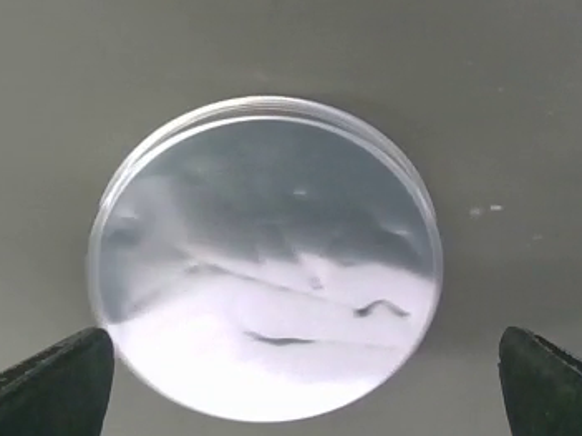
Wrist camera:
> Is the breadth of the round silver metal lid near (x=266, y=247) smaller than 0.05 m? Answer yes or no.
No.
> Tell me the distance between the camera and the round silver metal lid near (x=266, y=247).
0.164 m.
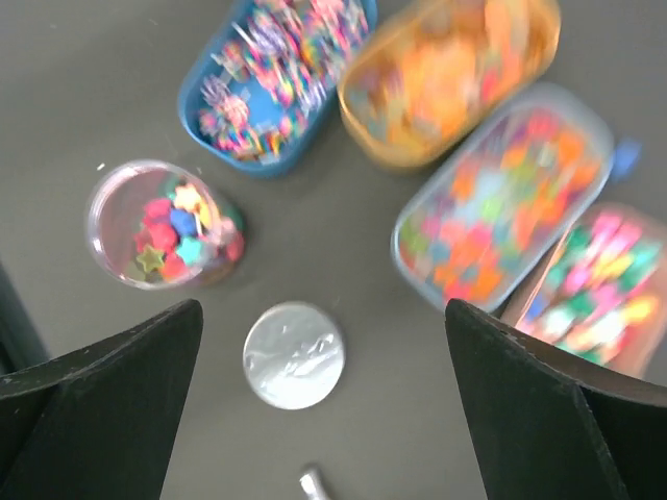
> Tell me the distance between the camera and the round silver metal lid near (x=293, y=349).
0.354 m.
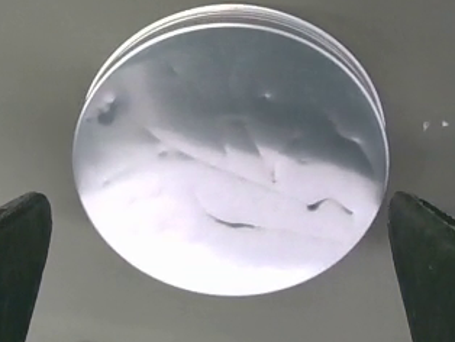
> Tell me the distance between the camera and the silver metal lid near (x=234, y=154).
0.148 m.
